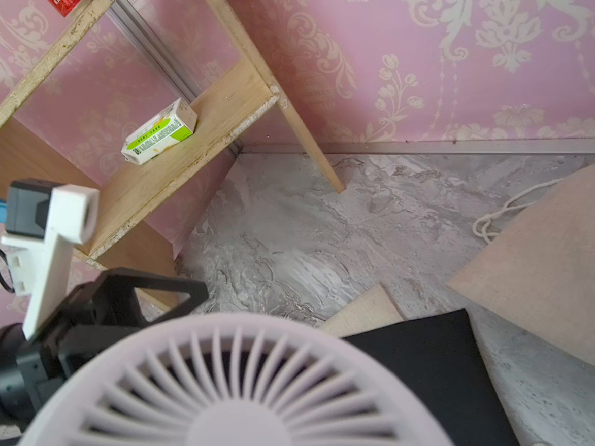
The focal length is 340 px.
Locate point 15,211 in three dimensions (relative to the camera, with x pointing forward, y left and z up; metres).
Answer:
(0.174, 0.168, 0.006)

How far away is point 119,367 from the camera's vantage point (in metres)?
0.061

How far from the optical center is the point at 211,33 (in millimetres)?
612

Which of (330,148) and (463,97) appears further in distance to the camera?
(330,148)

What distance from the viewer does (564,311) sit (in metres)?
0.335

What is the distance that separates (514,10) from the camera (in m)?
0.400

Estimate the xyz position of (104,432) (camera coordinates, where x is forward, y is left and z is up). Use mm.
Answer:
(56, 34, -35)

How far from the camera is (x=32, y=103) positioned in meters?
0.545

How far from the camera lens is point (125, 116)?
0.680 metres

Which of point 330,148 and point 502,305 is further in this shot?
point 330,148

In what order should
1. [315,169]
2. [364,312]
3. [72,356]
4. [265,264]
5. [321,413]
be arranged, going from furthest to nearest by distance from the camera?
1. [315,169]
2. [265,264]
3. [364,312]
4. [72,356]
5. [321,413]

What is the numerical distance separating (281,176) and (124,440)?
679 mm

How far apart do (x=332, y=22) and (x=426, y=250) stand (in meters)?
0.317

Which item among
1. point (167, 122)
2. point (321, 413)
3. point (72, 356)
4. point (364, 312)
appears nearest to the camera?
point (321, 413)

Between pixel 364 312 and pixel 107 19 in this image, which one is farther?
pixel 107 19

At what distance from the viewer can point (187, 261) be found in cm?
72.4

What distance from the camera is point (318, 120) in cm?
68.3

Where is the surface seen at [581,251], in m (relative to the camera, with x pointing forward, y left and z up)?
(0.350, -0.237, -0.022)

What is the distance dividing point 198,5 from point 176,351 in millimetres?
649

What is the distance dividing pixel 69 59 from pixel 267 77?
437 mm

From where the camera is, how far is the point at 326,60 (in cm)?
55.2

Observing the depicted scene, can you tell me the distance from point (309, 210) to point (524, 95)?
1.043ft

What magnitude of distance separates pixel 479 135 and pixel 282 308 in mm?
372
